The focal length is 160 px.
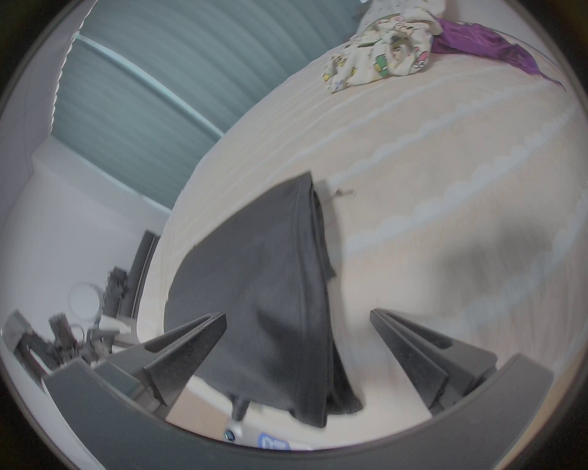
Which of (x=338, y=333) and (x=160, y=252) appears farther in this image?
(x=160, y=252)

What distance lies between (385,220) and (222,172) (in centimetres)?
49.9

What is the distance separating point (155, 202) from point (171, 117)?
135.3cm

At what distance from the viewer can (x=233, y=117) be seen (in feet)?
4.028

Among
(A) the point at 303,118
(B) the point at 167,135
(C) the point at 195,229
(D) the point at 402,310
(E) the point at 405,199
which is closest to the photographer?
(D) the point at 402,310

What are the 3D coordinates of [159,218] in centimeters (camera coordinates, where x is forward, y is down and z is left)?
(187.6, -24.2, 195.8)

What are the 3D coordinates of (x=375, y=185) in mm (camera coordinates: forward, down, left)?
(124, -43, -71)

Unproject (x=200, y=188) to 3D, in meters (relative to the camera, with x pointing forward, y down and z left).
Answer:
(0.576, -0.191, 0.379)

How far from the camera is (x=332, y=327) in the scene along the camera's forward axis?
98mm

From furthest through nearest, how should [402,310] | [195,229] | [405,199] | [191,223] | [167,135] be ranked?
1. [167,135]
2. [191,223]
3. [195,229]
4. [405,199]
5. [402,310]

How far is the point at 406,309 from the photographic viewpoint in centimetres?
7.6

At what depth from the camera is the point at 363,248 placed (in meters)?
0.110

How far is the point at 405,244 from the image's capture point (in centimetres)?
9.3

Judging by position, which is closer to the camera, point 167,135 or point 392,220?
point 392,220

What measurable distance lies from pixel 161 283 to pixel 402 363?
0.630 meters

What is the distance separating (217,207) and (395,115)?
355 millimetres

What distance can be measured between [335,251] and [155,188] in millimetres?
2572

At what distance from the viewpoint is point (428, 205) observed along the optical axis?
91 mm

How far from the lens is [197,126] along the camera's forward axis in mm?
1223

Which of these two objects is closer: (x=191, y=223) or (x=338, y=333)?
(x=338, y=333)

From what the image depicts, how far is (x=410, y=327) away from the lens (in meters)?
0.057

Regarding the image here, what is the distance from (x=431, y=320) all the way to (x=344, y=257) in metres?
0.072

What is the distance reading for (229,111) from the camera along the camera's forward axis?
1.166 metres
